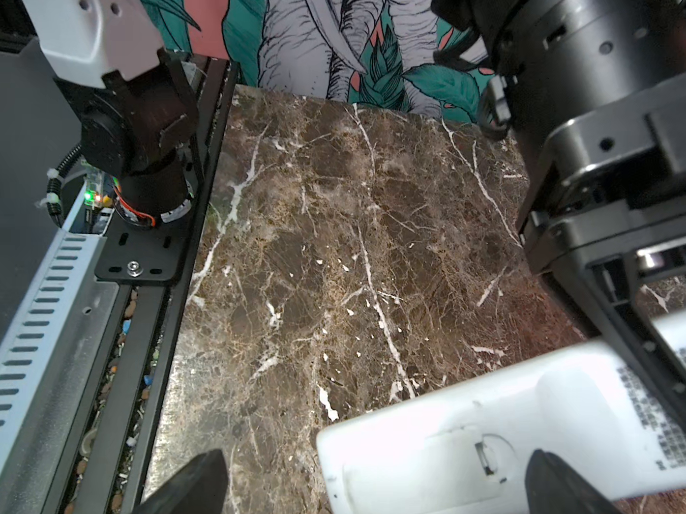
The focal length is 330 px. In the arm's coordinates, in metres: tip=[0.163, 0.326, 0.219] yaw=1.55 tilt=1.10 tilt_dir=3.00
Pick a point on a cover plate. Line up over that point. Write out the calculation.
Cover plate: pixel (420, 468)
Spot straight below the gripper: (339, 492)
Error right in the picture ≈ 0.027 m
Error up in the picture ≈ 0.006 m
Picture right, in the arm's axes = (cos(yaw), sin(yaw)) = (cos(1.55), sin(1.55)) = (0.021, 1.000)
Picture up, in the arm's axes = (-sin(yaw), cos(yaw)) = (-1.000, 0.021)
Move = error right × picture right + error up × picture up = 0.027 × (0.021, 1.000) + 0.006 × (-1.000, 0.021) = (-0.005, 0.027) m
New position = tip + move = (0.163, 0.326) + (-0.005, 0.027) = (0.158, 0.353) m
Distance to move = √((-0.005)² + 0.027²) = 0.027 m
Lined up already (within 0.02 m)? 0.027 ≥ 0.02, so no
